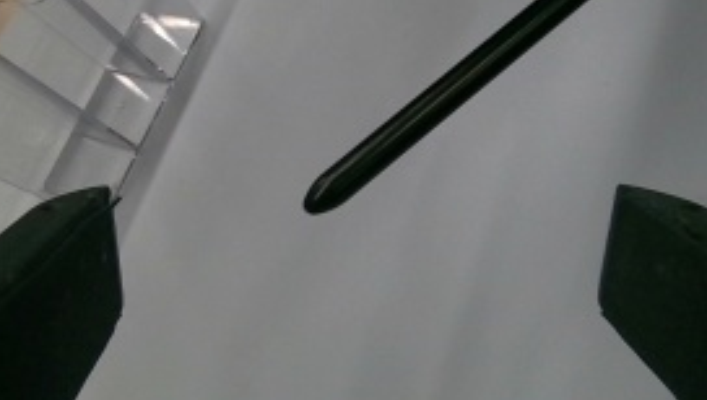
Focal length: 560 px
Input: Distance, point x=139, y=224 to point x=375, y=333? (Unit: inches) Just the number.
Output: 5.2
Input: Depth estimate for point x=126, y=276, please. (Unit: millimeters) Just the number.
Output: 262
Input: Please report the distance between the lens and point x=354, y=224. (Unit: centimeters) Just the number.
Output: 23.2
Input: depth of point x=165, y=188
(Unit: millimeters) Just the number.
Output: 273
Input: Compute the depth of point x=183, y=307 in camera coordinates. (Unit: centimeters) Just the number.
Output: 24.4
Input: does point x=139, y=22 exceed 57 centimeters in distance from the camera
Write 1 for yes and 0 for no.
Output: 0
